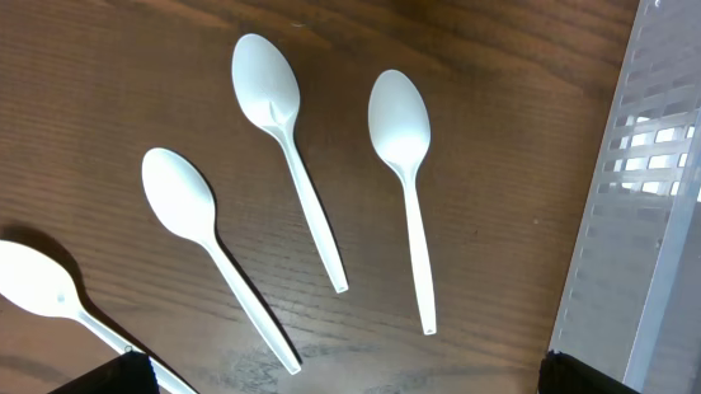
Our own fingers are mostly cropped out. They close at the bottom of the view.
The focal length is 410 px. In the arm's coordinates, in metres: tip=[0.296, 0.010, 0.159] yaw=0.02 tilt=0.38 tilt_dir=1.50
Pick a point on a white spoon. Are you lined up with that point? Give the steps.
White spoon: pixel (396, 109)
Going straight down, the gripper lands at: (331, 260)
Offset right in the image: about 0.039 m
Offset up in the image: about 0.094 m
Image right, in the arm's axes = (cos(yaw), sin(yaw)) = (cos(0.02), sin(0.02)) = (1.000, 0.020)
Image up, in the arm's axes = (-sin(yaw), cos(yaw)) = (-0.020, 1.000)
Move = offset right * image right + offset up * image up = 0.039 * (1.000, 0.020) + 0.094 * (-0.020, 1.000) = (0.037, 0.095) m
Target = tip + move = (0.296, 0.010) + (0.037, 0.095) = (0.333, 0.105) m
Length of the move = sqrt(0.037^2 + 0.095^2) = 0.102 m
Lined up (within 0.02 m)? 0.102 >= 0.02, so no
